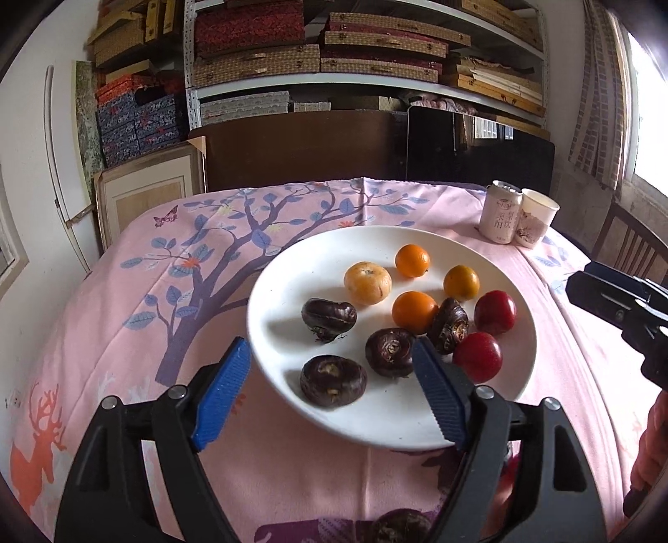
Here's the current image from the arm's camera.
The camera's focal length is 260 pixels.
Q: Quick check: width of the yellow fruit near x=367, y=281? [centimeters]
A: 3.9 centimeters
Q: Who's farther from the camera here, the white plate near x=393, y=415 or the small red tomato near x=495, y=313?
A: the small red tomato
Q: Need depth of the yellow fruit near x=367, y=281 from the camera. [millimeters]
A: 220 millimeters
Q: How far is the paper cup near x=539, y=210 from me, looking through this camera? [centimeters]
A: 28.9 centimeters
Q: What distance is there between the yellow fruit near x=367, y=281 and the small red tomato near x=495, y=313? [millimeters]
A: 117 millimeters
